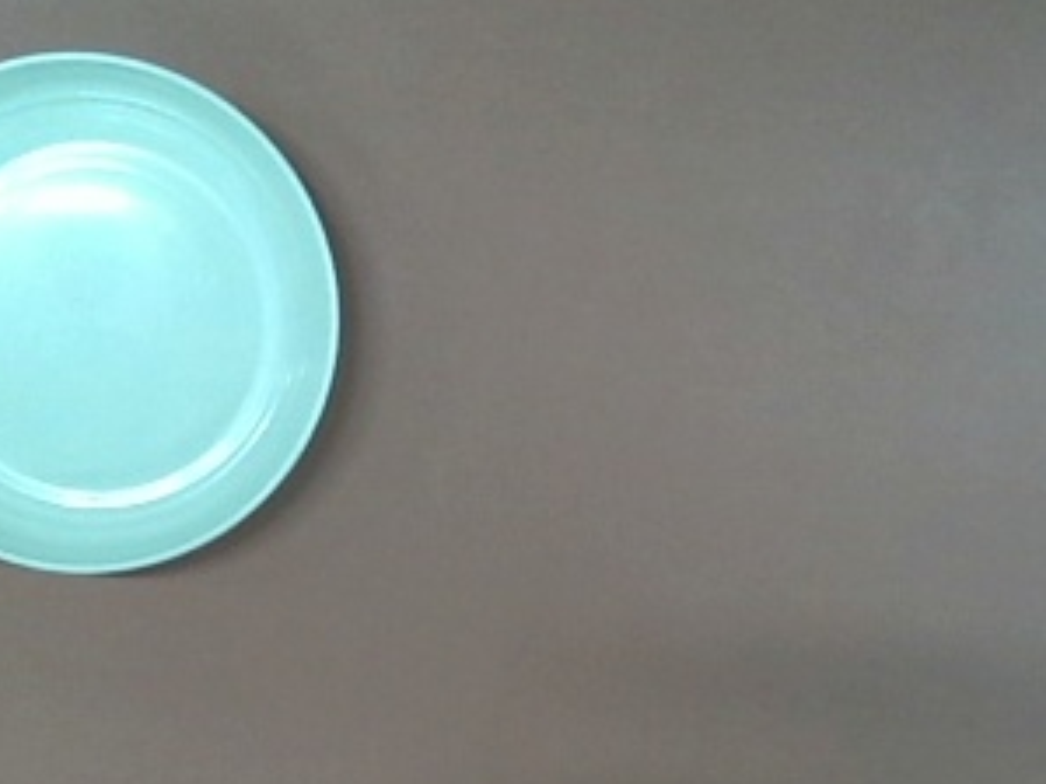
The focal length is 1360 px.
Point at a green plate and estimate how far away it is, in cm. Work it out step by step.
Location: (85, 309)
Endpoints: (82, 54), (82, 575)
Size in pixels = 575 − 54 = 521 px
Real size ≈ 20.0 cm
Depth = focal length × real size / size in pixels = 1360 × 20.0 / 521 = 52.2 cm
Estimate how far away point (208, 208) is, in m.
0.534
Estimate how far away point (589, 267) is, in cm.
54.6
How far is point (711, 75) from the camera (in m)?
0.537
